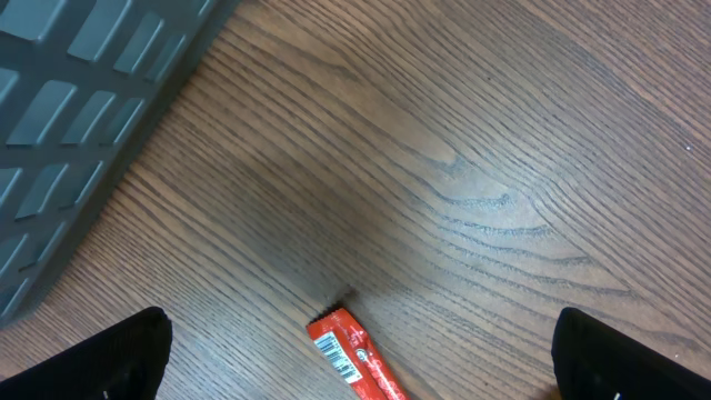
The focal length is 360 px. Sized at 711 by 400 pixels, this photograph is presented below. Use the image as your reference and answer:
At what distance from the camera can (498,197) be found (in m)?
0.218

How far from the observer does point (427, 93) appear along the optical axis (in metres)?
0.214

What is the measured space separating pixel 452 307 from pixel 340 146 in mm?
122

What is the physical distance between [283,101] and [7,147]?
0.421ft

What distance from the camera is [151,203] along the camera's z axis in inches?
8.88

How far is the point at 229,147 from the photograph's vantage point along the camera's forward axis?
0.725 feet

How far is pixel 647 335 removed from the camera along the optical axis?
0.222 m

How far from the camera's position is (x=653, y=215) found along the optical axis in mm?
216

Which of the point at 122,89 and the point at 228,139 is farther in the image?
the point at 228,139

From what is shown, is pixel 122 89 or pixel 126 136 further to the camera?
pixel 126 136

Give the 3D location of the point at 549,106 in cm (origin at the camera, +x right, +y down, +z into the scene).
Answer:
(11.4, -5.6, 21.3)

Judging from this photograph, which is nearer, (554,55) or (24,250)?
(24,250)

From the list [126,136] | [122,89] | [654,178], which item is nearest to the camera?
[122,89]

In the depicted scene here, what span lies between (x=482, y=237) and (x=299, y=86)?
144mm

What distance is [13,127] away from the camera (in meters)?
0.121

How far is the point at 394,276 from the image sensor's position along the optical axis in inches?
8.84

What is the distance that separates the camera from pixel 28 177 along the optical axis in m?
0.142

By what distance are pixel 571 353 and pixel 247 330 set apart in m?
0.195

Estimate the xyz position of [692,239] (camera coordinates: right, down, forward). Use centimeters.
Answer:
(20.3, 2.3, 21.6)

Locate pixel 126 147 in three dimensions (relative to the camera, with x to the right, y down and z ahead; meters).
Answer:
(-0.129, -0.030, 0.199)

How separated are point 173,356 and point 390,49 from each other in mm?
238

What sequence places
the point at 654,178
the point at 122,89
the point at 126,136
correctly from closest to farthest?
1. the point at 122,89
2. the point at 126,136
3. the point at 654,178

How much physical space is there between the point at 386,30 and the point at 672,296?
0.781 feet
